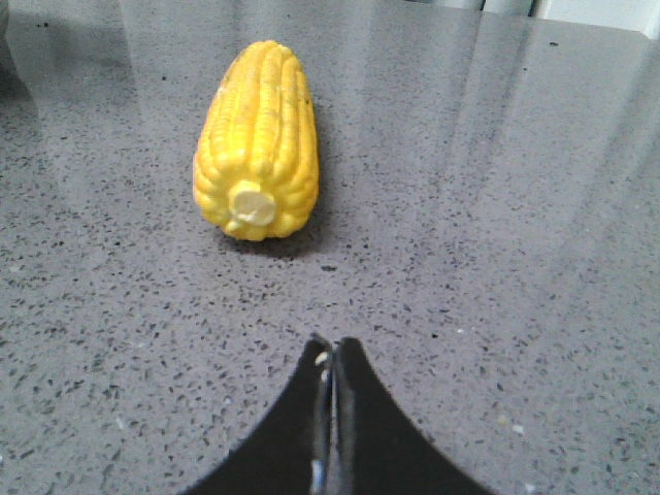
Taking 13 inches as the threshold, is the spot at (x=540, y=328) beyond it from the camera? No.
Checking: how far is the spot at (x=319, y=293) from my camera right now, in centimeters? 19.3 centimeters.
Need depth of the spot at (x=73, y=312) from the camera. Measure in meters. 0.174 meters.
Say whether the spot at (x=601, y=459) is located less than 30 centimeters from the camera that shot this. Yes.
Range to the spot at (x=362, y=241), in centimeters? 22.1 centimeters.
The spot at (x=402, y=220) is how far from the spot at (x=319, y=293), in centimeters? 6.6 centimeters.
